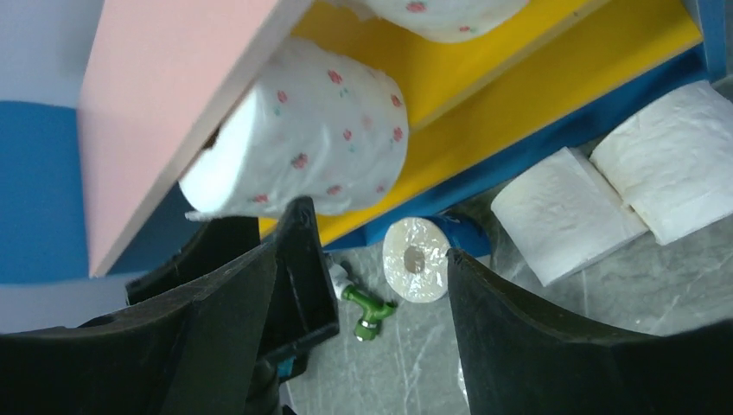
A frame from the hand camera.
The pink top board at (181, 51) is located 14.3 centimeters from the end effector's fingertips.
